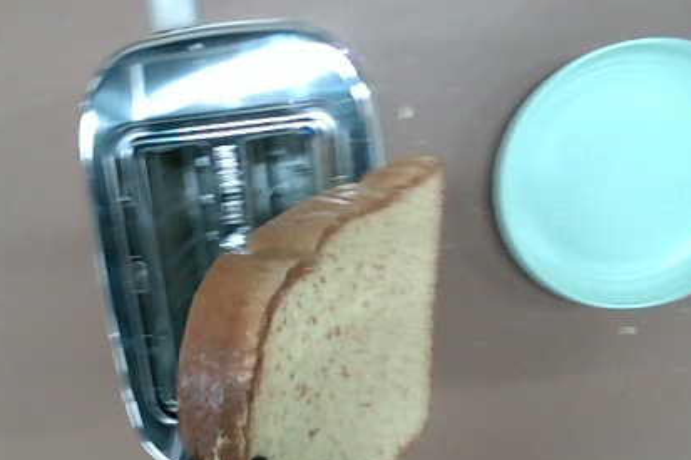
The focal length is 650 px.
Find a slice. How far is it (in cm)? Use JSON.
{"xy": [310, 332], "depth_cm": 16.3}
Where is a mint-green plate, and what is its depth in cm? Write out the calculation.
Pixel: (639, 174)
Opposite edges: (640, 39), (640, 306)
Size in pixels = 306 - 39 = 267 px
Actual size ≈ 20.1 cm
Depth = focal length * actual size / size in pixels = 650 * 20.1 / 267 = 48.9 cm
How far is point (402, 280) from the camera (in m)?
0.194
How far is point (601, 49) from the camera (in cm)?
45.4
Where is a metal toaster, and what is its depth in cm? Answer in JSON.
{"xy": [216, 124], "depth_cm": 32.6}
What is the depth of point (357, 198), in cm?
18.8
